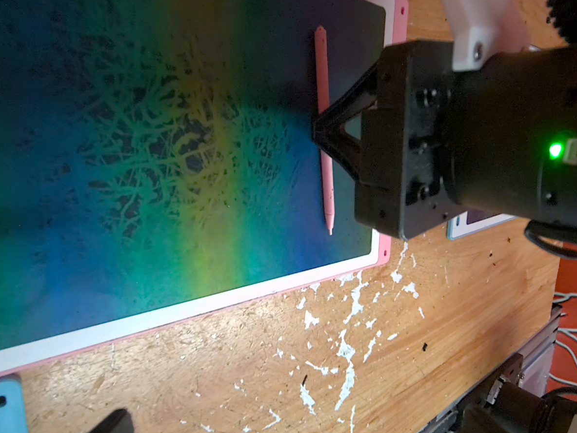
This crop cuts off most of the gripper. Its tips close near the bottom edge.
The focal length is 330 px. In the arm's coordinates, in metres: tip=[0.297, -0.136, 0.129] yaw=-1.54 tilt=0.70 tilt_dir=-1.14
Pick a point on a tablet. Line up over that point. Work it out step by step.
Tablet: pixel (77, 159)
Going straight down, the gripper lands at: (175, 305)
Offset right in the image ≈ -0.036 m
Offset up in the image ≈ 0.072 m
Image right, in the arm's axes = (cos(yaw), sin(yaw)) = (cos(-1.54), sin(-1.54)) = (0.031, -1.000)
Image up, in the arm's axes = (-sin(yaw), cos(yaw)) = (1.000, 0.031)
Move = offset right · image right + offset up · image up = -0.036 · (0.031, -1.000) + 0.072 · (1.000, 0.031) = (0.071, 0.038) m
Target = tip + move = (0.297, -0.136) + (0.071, 0.038) = (0.368, -0.098) m
Length of the move = √(0.071² + 0.038²) = 0.081 m
Lined up before moving (within 0.02 m)? 0.081 ≥ 0.02, so no
